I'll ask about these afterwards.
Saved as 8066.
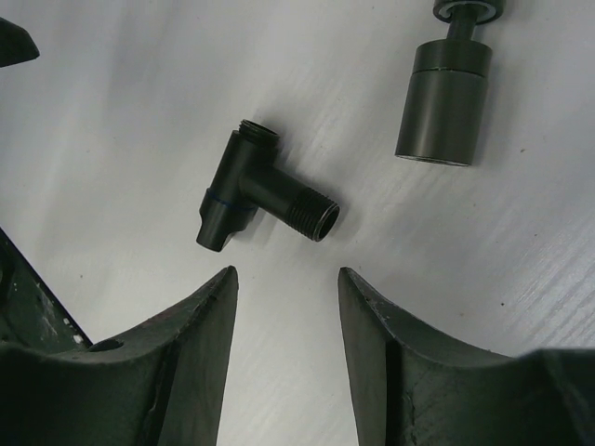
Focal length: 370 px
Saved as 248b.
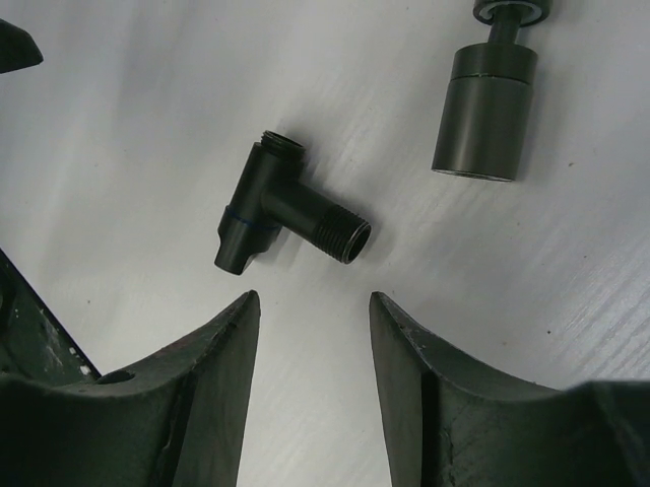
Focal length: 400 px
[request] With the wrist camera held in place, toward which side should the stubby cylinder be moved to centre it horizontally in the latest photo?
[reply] Left.
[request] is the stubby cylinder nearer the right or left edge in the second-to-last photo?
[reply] Right.
